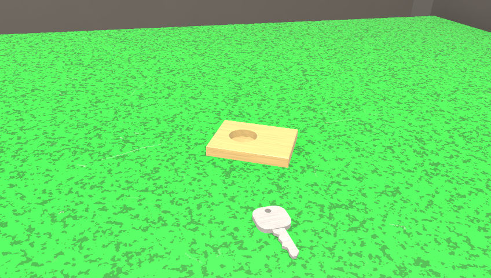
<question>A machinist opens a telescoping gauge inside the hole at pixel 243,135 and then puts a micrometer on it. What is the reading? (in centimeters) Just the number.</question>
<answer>2</answer>
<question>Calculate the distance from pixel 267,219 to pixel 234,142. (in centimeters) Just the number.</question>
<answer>9</answer>
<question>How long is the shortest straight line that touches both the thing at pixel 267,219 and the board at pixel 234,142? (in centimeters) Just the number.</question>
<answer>5</answer>
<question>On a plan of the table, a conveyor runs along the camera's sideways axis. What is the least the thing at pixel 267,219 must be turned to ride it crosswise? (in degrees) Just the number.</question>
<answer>19</answer>
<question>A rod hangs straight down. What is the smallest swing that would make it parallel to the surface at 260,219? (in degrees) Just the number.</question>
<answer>90</answer>
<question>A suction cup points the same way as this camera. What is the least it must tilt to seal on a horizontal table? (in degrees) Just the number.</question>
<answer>63</answer>
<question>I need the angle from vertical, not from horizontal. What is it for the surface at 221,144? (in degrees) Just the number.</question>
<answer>90</answer>
